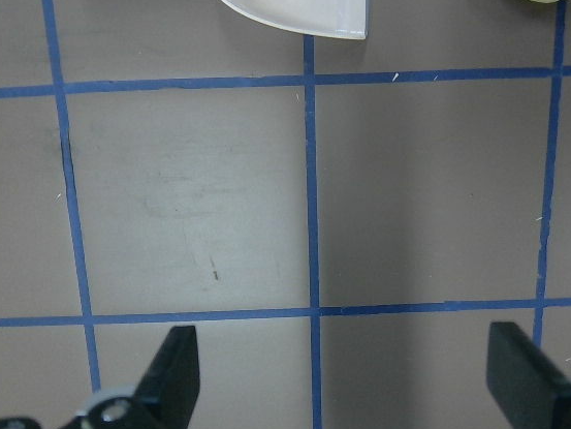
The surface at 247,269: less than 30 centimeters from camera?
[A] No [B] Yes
A

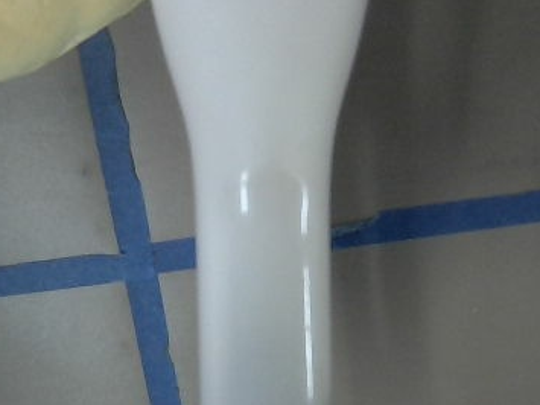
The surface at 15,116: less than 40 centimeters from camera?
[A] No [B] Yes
B

